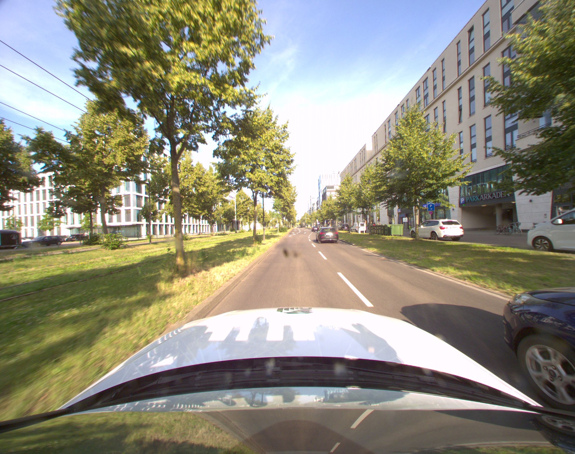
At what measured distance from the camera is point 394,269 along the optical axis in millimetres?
7566

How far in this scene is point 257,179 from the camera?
15.1 m

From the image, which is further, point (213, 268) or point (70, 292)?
point (213, 268)

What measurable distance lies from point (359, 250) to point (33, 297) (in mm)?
12900

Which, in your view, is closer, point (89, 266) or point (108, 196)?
point (89, 266)

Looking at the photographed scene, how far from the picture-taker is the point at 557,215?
877 cm

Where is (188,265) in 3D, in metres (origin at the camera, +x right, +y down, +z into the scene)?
(-2.90, 1.10, 6.04)

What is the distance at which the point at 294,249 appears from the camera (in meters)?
13.9

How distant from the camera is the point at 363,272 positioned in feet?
23.4

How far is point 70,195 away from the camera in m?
23.9

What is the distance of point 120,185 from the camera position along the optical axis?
15975 mm

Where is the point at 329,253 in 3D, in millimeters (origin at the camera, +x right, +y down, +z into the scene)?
(2164, 1542, 12124)

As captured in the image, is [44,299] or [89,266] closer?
[44,299]

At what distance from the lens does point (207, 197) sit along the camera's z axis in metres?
28.6

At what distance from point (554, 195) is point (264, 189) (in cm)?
2447

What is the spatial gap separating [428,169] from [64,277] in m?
17.7

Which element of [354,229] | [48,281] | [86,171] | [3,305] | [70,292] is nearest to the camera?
[3,305]

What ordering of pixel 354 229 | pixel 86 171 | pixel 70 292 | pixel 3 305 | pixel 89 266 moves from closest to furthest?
1. pixel 3 305
2. pixel 70 292
3. pixel 89 266
4. pixel 86 171
5. pixel 354 229

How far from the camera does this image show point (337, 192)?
3585 cm

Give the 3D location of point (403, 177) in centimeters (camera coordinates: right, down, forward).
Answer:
(745, -314, 1433)

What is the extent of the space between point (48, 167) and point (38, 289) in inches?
526

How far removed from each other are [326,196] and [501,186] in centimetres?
4664

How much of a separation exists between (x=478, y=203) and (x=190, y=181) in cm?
3412
